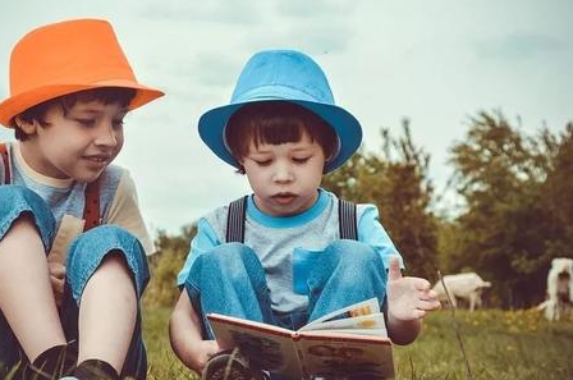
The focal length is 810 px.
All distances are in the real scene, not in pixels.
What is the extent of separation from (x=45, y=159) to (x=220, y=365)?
0.98 meters

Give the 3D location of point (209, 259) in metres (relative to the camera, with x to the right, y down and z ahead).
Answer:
(-0.24, 0.22, 2.51)

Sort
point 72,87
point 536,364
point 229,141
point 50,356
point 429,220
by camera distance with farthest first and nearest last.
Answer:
point 429,220, point 536,364, point 229,141, point 72,87, point 50,356

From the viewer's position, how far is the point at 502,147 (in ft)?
67.5

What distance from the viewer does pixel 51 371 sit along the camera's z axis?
215 centimetres

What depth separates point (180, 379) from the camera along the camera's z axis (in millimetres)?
3098

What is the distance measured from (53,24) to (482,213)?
16765 mm

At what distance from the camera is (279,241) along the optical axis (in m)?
2.79

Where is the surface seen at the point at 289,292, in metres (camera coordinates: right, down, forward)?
(0.01, 0.35, 2.75)

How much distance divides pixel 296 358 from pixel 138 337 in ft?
1.85

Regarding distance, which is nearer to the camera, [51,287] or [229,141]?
[51,287]

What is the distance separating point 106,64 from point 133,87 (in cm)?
15

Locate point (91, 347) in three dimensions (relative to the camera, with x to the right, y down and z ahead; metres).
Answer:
(-0.51, 0.41, 2.10)

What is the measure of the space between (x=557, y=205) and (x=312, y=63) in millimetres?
15759

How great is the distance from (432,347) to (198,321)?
166 inches

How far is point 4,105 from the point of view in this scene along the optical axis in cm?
259

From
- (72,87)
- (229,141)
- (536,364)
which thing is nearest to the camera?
(72,87)

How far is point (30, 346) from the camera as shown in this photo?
2.17 m

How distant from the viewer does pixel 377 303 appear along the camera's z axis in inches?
91.4

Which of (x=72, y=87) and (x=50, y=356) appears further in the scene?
(x=72, y=87)

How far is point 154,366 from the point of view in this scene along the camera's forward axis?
3.74 metres

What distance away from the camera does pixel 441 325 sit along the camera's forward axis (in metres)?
9.38

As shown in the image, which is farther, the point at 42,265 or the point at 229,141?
the point at 229,141
